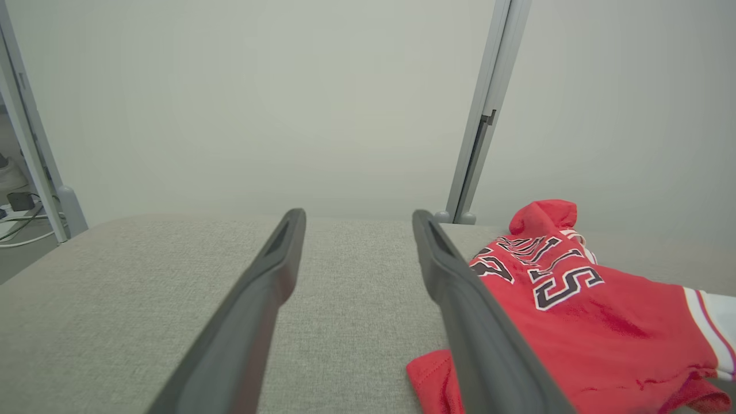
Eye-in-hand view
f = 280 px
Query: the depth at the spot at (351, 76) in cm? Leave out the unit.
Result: 58.1
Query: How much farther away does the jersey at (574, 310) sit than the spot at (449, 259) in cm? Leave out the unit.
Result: 15.5
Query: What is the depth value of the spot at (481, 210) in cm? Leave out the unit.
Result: 73.4
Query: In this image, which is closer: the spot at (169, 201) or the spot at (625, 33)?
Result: spot at (625, 33)
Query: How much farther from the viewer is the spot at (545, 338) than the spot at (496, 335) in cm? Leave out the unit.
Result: 15.9
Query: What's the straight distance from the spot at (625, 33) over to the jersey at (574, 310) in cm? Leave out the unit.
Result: 64.8
